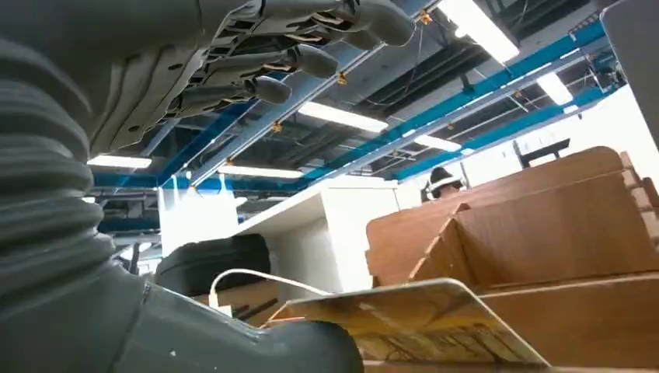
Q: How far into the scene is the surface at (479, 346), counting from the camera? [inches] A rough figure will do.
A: I'd estimate 3 in.
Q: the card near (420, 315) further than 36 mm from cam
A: yes
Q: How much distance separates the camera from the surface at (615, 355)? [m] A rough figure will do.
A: About 0.10 m.
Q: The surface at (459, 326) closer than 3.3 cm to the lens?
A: no
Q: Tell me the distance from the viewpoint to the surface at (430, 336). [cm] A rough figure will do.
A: Depth: 9 cm.
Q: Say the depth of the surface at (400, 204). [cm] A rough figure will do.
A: Close to 69 cm.
